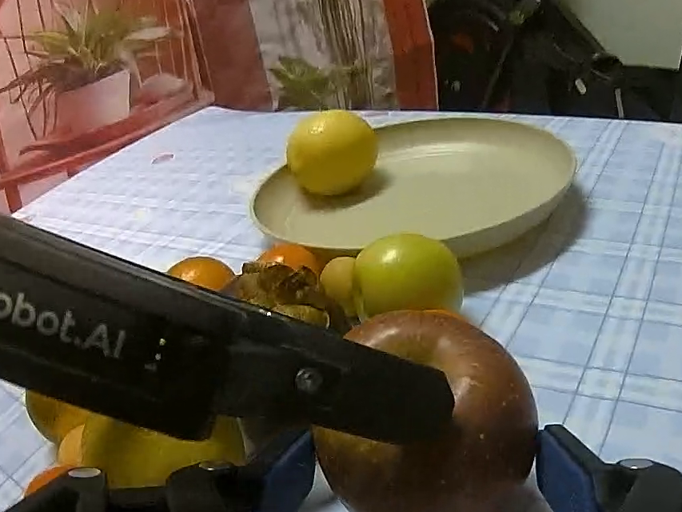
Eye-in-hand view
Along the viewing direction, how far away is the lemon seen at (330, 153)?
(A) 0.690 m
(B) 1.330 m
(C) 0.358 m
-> (C) 0.358 m
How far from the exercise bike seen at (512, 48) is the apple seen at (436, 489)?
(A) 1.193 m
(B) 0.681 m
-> (A) 1.193 m
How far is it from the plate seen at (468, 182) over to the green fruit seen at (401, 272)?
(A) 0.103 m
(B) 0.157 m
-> (B) 0.157 m
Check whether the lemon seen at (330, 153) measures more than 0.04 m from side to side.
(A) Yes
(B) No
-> (A) Yes
